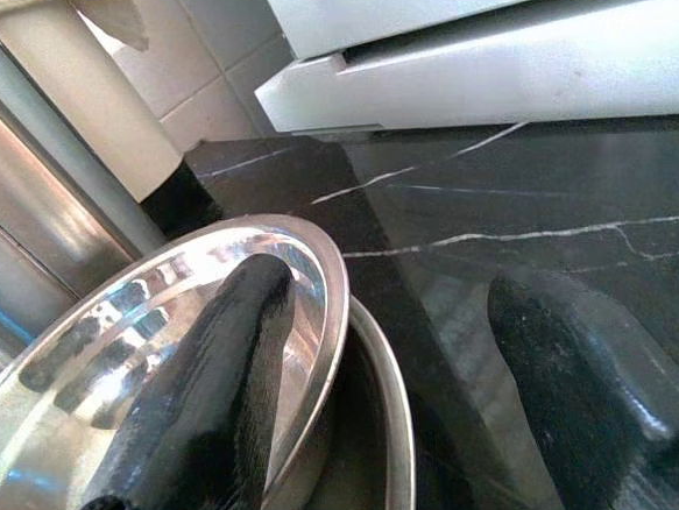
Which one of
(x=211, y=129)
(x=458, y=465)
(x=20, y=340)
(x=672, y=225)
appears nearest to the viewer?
(x=458, y=465)

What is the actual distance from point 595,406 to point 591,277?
0.341ft

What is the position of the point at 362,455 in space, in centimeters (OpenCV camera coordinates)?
(0.6, 5.4, 12.5)

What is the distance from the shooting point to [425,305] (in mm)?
177

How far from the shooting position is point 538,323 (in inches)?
3.04

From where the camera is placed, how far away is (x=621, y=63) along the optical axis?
234mm

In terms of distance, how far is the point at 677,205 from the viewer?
16.3cm

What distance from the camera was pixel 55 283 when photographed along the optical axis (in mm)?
231

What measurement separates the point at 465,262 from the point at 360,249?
5.6cm

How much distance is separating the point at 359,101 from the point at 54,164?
0.791ft

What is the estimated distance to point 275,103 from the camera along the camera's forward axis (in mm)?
479

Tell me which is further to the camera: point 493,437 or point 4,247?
point 4,247

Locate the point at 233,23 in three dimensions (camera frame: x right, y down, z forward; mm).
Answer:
(-125, -273, 542)

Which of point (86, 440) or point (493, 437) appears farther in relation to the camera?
point (86, 440)

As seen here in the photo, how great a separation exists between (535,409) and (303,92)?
402 millimetres

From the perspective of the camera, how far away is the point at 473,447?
0.13 meters

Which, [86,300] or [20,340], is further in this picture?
[20,340]

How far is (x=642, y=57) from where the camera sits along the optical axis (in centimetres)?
22.6

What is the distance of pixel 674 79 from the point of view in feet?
0.73

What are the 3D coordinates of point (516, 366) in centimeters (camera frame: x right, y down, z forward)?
(3.3, 2.1, 8.7)

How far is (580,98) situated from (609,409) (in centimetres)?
24.4

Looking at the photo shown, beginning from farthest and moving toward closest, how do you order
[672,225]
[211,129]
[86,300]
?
[211,129] → [86,300] → [672,225]

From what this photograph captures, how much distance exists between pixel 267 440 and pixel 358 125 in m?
0.36
